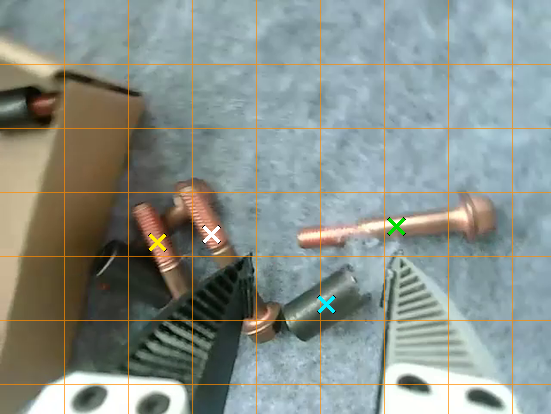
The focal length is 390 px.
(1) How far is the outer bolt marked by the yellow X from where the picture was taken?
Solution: 16.5 cm
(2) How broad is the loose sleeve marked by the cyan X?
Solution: 1.7 cm
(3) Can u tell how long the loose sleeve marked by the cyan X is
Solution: 3.5 cm
